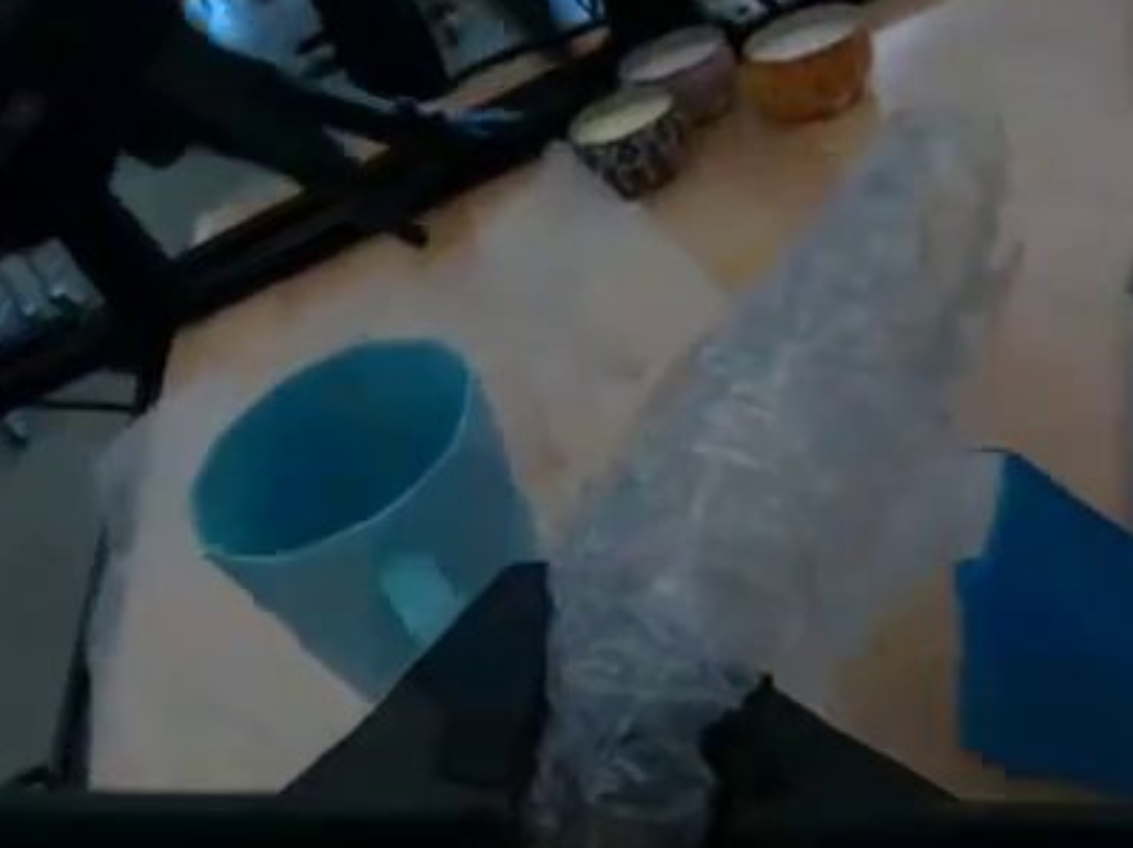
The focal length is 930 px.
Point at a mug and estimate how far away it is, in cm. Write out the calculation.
Location: (397, 527)
Edge pixels: (258, 601), (486, 399)
Size in the image = √((486 - 258)² + (601 - 399)²) = 305 px
Physical size ≈ 8.1 cm
Depth = focal length · physical size / size in the image = 930 · 8.1 / 305 = 24.7 cm
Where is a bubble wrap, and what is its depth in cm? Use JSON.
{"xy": [758, 456], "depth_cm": 9.2}
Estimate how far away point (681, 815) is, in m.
0.065
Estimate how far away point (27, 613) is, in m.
1.887
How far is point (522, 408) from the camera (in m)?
0.407
